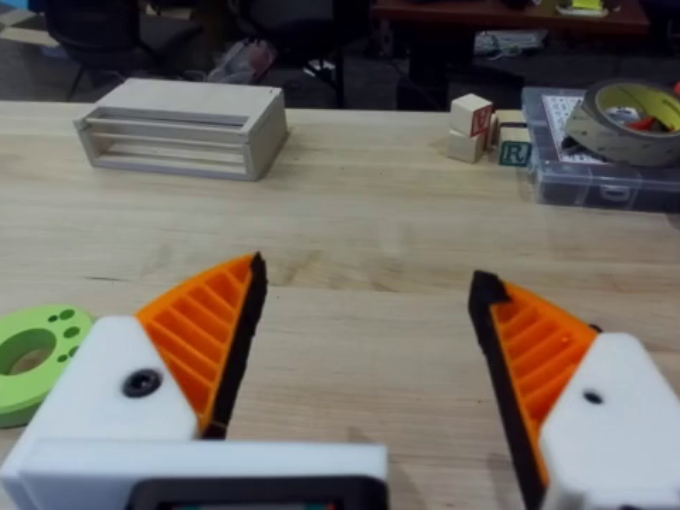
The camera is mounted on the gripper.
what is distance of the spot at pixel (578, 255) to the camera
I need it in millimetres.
420 millimetres

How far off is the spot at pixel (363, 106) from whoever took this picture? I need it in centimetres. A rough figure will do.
267 centimetres

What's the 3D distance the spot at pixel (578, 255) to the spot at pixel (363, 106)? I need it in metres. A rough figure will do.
2.37 metres

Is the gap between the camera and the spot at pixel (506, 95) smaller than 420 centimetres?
yes

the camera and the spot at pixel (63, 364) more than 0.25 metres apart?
yes

